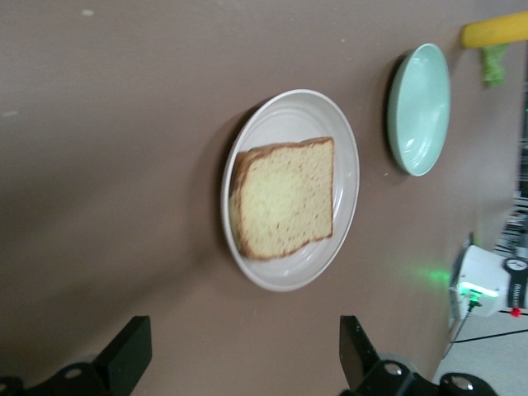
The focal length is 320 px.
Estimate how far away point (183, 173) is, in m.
0.255
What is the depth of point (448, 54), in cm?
59.8
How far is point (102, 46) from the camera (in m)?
0.203
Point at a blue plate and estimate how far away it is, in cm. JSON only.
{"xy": [421, 92], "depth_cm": 52.1}
